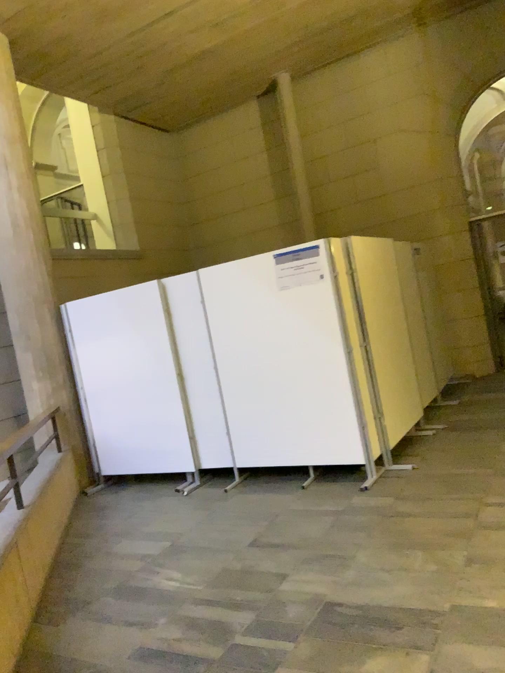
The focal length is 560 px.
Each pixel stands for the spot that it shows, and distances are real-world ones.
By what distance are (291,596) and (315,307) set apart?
7.33ft

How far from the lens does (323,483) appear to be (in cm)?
450

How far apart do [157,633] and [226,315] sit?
104 inches

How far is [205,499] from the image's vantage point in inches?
183

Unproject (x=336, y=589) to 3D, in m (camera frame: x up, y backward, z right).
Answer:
(-1.32, -2.85, 0.43)

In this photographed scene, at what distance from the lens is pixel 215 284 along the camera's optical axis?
4.86 meters

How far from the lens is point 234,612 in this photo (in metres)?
2.82

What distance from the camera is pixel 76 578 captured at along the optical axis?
3561mm

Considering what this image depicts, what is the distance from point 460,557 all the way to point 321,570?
0.74m

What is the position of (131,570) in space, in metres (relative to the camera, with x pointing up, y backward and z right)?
(-1.52, -3.54, -0.75)

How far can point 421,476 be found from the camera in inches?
167

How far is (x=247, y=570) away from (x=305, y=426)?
157 cm

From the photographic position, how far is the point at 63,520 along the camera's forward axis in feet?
14.6

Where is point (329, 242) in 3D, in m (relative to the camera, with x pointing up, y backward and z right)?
(0.70, -4.51, 0.62)

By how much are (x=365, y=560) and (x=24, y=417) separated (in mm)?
2659

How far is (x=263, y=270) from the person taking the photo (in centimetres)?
464

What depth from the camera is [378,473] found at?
14.7 feet

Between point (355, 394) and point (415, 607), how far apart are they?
200 centimetres
